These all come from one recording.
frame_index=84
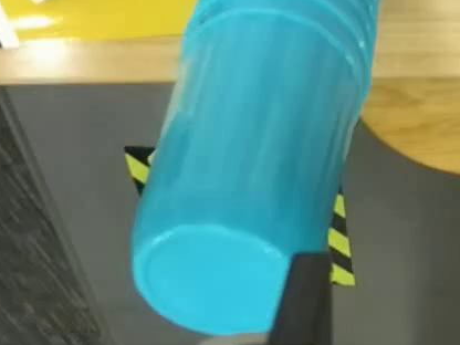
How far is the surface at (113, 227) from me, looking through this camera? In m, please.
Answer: Along the camera's viewing axis, the surface at (113, 227) is 2.19 m out.
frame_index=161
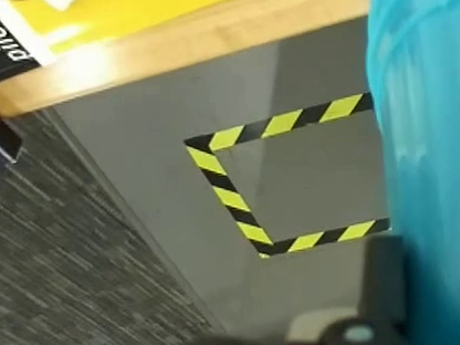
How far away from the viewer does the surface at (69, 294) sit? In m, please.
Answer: Looking through the camera, the surface at (69, 294) is about 2.46 m away.
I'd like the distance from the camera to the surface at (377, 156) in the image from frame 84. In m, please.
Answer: Relative to the camera, the surface at (377, 156) in the image from frame 84 sits at a depth of 1.67 m.
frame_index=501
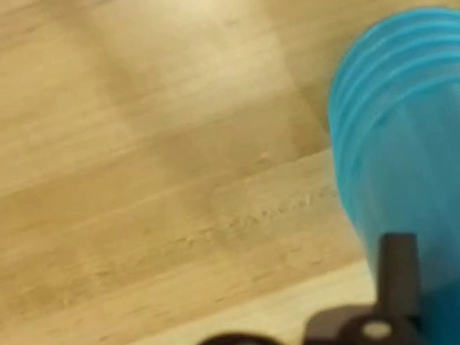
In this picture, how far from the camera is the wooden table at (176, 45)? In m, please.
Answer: The distance from the camera to the wooden table at (176, 45) is 0.29 m.
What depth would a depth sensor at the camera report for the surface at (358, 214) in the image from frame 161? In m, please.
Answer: The camera depth at the surface at (358, 214) in the image from frame 161 is 2.10 m.
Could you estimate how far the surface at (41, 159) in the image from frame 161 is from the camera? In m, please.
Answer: The distance between the camera and the surface at (41, 159) in the image from frame 161 comes out to 2.05 m.
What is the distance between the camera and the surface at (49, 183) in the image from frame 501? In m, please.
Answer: Seen from the camera, the surface at (49, 183) in the image from frame 501 lies at a depth of 0.31 m.
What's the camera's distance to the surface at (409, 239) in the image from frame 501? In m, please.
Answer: The camera depth at the surface at (409, 239) in the image from frame 501 is 0.15 m.
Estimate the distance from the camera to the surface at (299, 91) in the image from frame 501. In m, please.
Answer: From where the picture was taken, the surface at (299, 91) in the image from frame 501 is about 0.29 m away.
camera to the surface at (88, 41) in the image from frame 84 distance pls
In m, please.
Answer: Relative to the camera, the surface at (88, 41) in the image from frame 84 sits at a depth of 0.50 m.
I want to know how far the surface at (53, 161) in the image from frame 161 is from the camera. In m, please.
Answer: Relative to the camera, the surface at (53, 161) in the image from frame 161 sits at a depth of 2.06 m.
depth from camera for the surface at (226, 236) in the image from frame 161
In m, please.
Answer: From the lens, the surface at (226, 236) in the image from frame 161 is about 2.21 m away.
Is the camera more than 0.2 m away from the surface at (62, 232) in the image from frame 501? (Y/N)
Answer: Y.
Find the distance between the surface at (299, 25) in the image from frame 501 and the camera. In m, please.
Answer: The estimated depth of the surface at (299, 25) in the image from frame 501 from the camera is 0.28 m.
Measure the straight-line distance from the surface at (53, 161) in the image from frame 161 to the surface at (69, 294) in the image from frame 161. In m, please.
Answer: The Euclidean distance from the surface at (53, 161) in the image from frame 161 to the surface at (69, 294) in the image from frame 161 measures 0.55 m.
